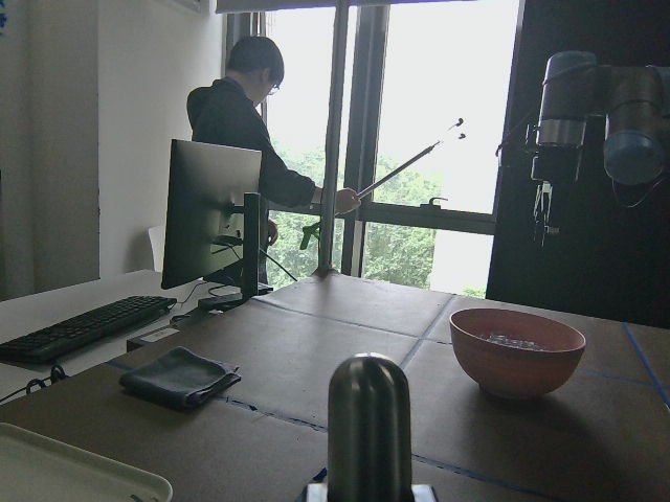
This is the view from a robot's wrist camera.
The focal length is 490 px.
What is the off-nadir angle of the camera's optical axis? 80°
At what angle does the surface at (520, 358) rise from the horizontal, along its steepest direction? 86°
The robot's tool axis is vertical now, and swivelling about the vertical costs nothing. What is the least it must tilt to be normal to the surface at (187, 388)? 3°
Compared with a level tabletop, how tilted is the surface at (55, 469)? 0°
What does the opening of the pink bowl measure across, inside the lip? 7.7 inches
